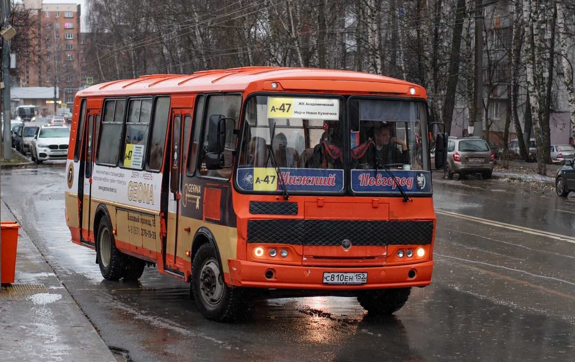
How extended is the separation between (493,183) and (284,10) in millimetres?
18693

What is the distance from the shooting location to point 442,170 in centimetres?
3409

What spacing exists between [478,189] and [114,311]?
18.8 meters

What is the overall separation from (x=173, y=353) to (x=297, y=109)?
2.46m

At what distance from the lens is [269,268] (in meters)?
6.87

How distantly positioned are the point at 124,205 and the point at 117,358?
3670 millimetres

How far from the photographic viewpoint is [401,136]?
23.9 feet

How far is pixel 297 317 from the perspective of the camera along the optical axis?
7727 mm

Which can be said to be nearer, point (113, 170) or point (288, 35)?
point (113, 170)

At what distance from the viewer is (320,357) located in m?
6.19

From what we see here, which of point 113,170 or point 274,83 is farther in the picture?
point 113,170

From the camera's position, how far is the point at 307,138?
7.00 meters

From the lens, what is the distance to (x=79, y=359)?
19.0 feet

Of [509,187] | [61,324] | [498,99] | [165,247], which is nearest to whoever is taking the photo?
[61,324]

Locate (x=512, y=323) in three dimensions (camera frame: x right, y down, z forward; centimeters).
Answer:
(225, 143, 752)

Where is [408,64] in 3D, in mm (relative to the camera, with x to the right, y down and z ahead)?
(6651, -6380, 41250)

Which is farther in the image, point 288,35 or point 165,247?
point 288,35

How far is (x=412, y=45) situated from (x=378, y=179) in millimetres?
31866

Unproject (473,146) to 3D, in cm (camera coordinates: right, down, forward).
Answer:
(720, -134, 2898)

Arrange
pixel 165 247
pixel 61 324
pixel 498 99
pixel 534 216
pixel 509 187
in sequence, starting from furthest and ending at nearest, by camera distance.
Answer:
pixel 498 99, pixel 509 187, pixel 534 216, pixel 165 247, pixel 61 324

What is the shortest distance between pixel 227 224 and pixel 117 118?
367 cm

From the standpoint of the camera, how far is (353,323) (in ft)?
24.6

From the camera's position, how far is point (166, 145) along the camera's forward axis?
8.55 meters
